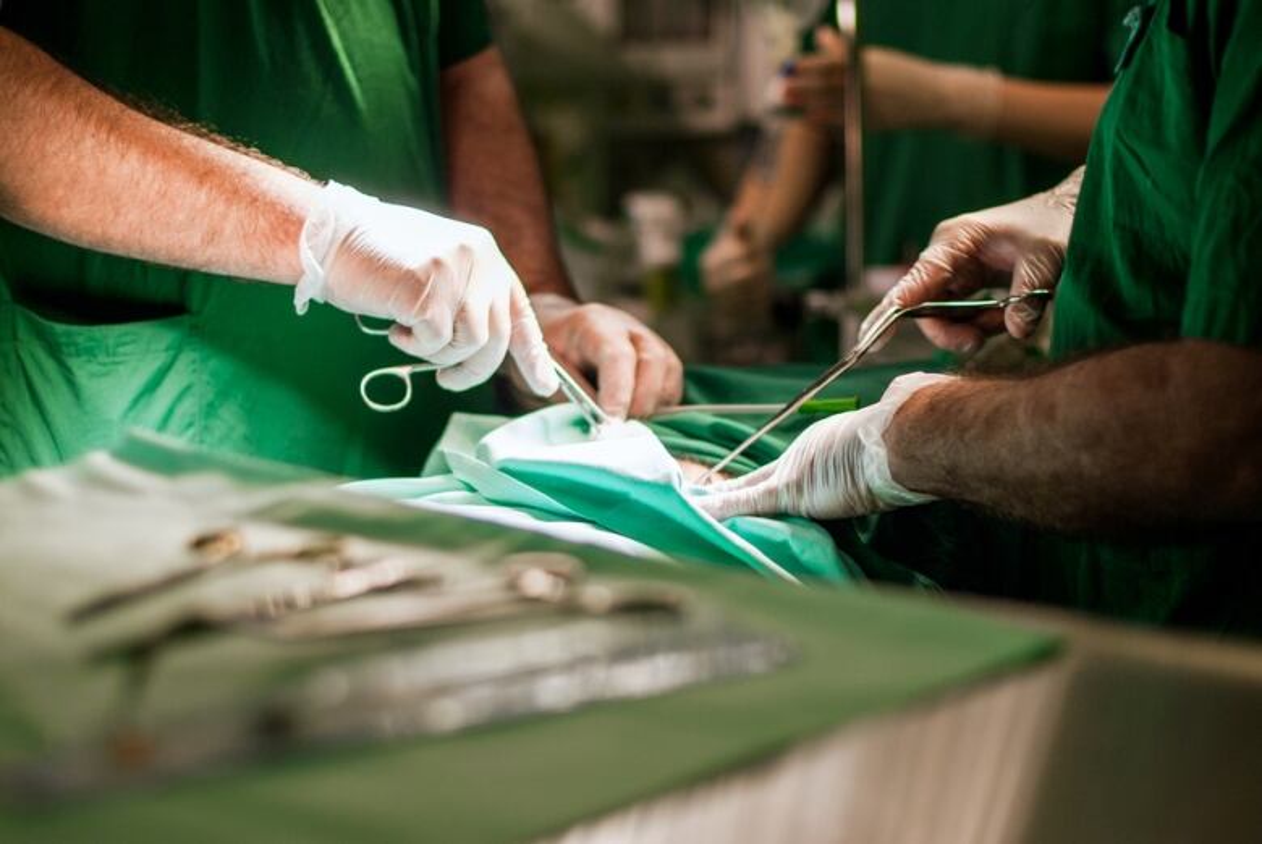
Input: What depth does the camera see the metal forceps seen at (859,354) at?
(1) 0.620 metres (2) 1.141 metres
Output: (2) 1.141 metres
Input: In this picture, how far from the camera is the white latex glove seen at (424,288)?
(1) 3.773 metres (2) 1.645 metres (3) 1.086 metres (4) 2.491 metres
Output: (3) 1.086 metres
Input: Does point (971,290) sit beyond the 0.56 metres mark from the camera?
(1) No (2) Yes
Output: (2) Yes
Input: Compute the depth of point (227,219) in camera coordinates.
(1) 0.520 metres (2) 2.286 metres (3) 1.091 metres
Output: (3) 1.091 metres
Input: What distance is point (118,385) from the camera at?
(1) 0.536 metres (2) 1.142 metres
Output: (2) 1.142 metres
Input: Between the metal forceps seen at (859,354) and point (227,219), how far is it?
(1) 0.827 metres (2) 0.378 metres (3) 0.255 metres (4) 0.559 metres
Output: (2) 0.378 metres
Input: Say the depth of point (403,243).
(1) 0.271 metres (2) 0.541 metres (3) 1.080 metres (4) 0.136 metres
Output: (3) 1.080 metres
